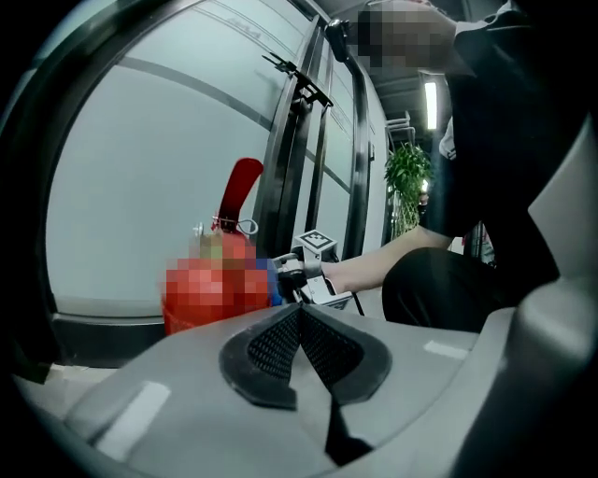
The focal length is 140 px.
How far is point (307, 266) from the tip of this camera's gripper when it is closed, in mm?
114

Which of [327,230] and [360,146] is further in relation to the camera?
[360,146]

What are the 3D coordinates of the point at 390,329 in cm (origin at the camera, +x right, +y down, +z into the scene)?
(5.0, 5.0, 6.1)

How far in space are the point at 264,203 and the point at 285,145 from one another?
1.010 feet

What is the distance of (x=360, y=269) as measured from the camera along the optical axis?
0.253 m

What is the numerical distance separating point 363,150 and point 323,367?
1.504 meters

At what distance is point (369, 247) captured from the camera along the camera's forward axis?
1486 mm

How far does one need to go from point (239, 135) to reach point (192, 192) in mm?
246

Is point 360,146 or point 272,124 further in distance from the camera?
point 360,146

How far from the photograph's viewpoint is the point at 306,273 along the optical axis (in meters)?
0.224

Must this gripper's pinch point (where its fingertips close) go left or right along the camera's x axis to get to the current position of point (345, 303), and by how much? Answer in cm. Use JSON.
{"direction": "right", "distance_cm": 6.7}

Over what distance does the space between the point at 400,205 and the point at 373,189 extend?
533mm

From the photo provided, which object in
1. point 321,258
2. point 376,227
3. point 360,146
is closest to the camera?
point 321,258

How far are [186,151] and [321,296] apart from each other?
0.471 metres

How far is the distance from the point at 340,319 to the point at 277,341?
0.042 m

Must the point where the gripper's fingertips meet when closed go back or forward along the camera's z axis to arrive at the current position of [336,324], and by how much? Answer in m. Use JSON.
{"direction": "back", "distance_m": 0.036}

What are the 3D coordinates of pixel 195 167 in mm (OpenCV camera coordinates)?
(-279, -194, 312)

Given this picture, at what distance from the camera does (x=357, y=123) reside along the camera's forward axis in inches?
42.42

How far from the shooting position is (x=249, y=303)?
0.122 meters

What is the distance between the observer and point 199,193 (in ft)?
1.091

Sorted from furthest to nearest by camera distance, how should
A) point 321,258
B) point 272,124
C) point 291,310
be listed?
point 272,124 → point 321,258 → point 291,310

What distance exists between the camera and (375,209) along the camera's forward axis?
1.506m

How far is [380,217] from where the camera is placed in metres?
1.778

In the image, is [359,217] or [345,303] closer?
[345,303]

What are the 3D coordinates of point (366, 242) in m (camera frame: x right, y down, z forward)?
(0.714, 0.040, 1.380)

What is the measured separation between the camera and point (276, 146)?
1.359ft

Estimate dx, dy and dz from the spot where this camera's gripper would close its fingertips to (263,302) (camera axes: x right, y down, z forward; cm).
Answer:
(-4.3, 1.0, 2.2)
